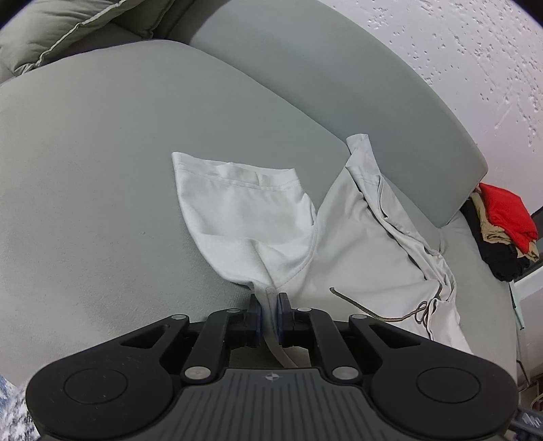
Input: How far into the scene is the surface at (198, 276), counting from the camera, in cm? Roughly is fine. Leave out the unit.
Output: 16
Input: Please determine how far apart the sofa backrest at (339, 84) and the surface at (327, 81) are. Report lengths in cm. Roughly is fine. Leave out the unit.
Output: 3
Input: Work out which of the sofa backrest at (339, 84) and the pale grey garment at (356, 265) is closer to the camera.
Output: pale grey garment
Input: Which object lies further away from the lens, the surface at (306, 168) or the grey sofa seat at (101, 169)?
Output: surface at (306, 168)
